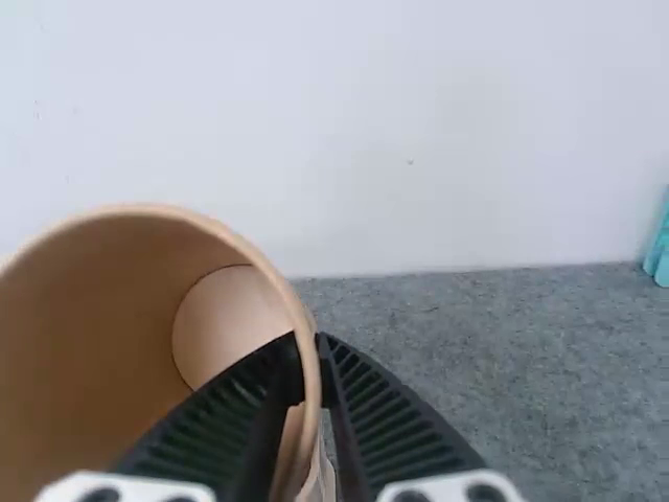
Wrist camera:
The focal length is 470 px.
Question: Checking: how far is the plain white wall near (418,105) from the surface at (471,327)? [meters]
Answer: Approx. 0.192 m

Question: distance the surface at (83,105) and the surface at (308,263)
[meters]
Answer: Approx. 0.225 m

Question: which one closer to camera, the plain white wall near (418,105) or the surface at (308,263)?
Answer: The plain white wall near (418,105)

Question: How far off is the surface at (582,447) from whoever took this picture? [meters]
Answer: Approx. 0.338 m

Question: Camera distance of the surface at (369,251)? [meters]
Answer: Approx. 0.449 m

